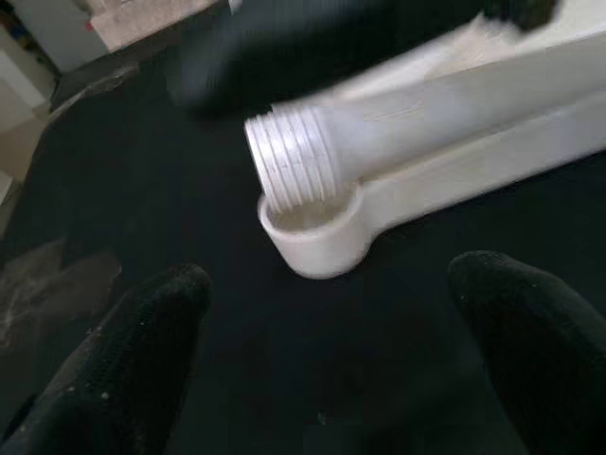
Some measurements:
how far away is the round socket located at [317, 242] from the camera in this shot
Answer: About 19.5 centimetres
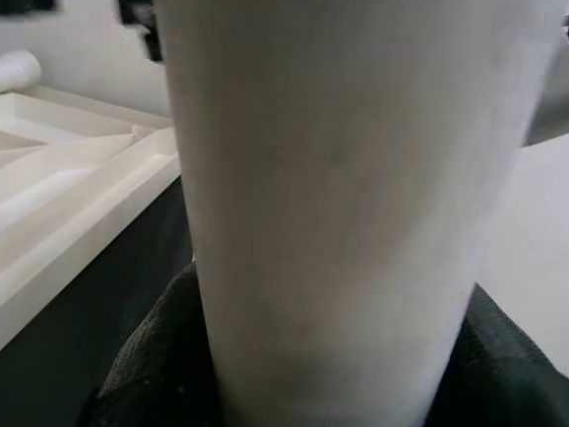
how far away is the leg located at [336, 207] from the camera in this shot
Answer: About 5.6 centimetres
